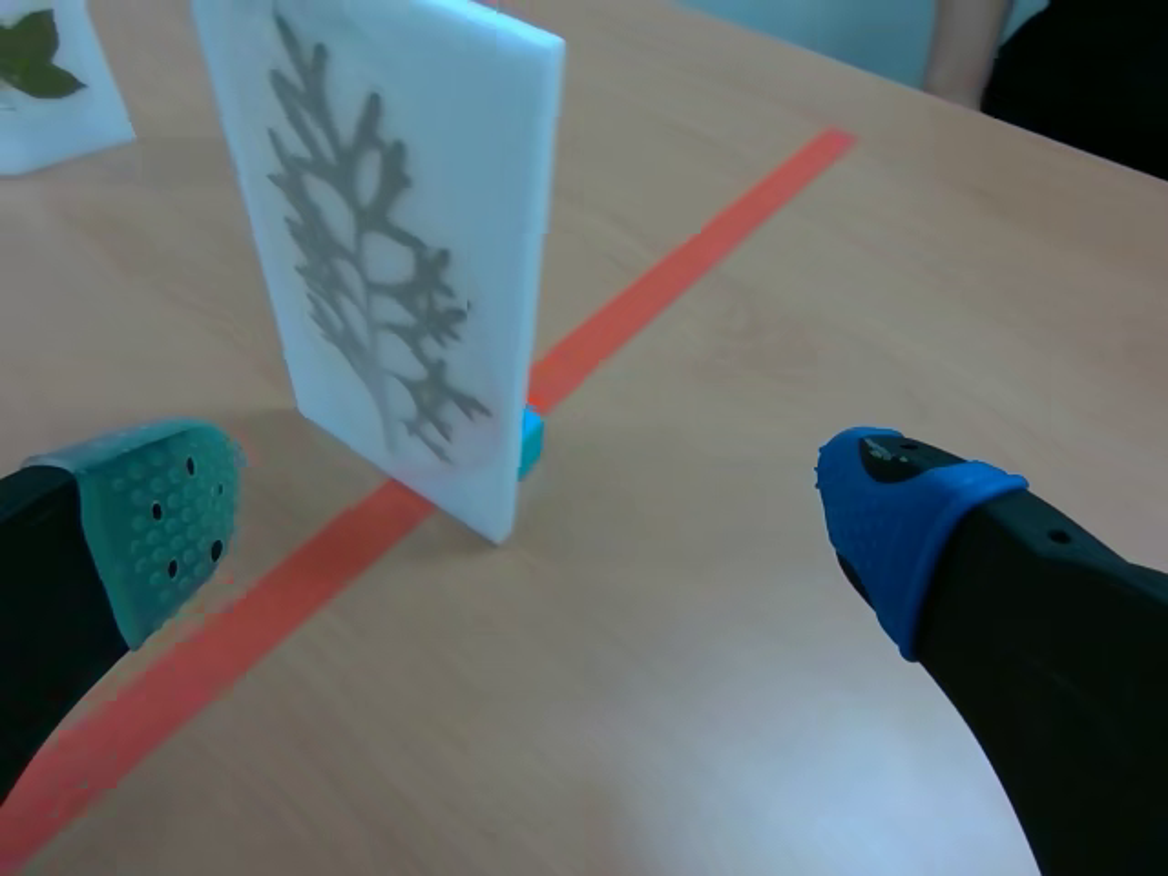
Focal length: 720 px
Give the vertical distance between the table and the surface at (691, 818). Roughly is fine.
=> 0 centimetres
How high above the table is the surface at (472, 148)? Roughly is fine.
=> 13 centimetres
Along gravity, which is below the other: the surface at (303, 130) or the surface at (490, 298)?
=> the surface at (490, 298)
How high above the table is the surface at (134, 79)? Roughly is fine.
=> 0 centimetres
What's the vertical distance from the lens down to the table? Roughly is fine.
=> 19 centimetres
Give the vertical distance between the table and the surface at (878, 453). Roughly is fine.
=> 12 centimetres
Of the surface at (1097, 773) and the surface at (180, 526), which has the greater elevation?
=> the surface at (1097, 773)
